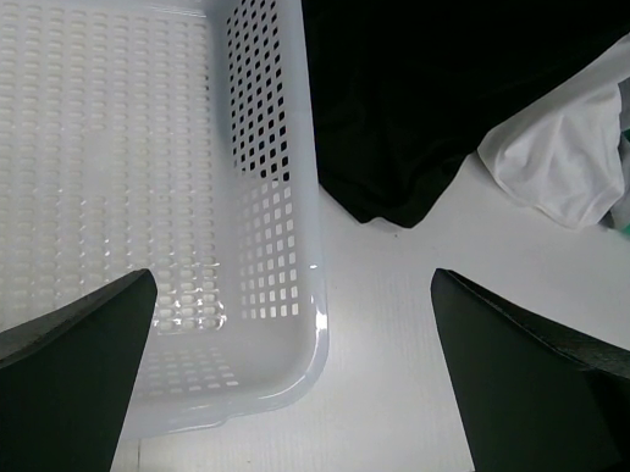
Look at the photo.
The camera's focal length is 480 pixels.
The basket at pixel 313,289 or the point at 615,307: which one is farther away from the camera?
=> The point at 615,307 is more distant.
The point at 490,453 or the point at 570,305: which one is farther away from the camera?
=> The point at 570,305 is more distant.
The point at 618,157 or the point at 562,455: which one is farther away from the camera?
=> The point at 618,157 is more distant.
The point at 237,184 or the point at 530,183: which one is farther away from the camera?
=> The point at 530,183 is more distant.
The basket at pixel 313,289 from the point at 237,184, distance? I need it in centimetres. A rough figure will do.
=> Looks like 12 centimeters.
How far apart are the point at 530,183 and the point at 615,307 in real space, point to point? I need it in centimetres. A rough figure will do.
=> I get 17 centimeters.
